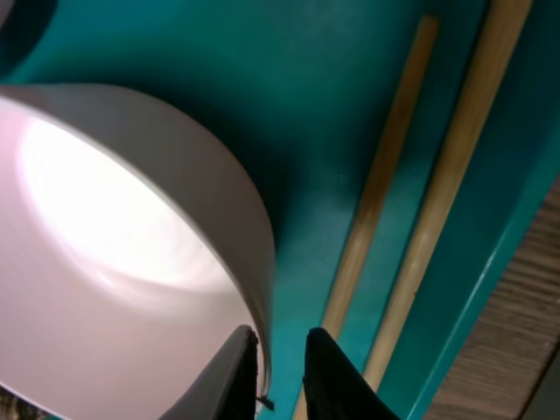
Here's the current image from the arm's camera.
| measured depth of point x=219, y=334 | 5.0 inches |
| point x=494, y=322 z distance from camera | 4.9 inches |
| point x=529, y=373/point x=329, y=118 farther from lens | point x=529, y=373 |
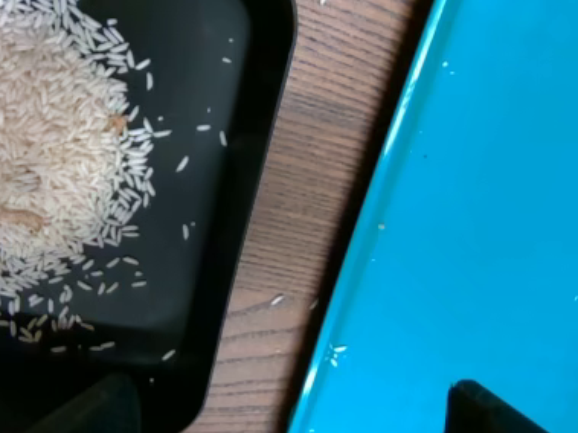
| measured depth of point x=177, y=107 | 7.6 inches |
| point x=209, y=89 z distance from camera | 7.5 inches |
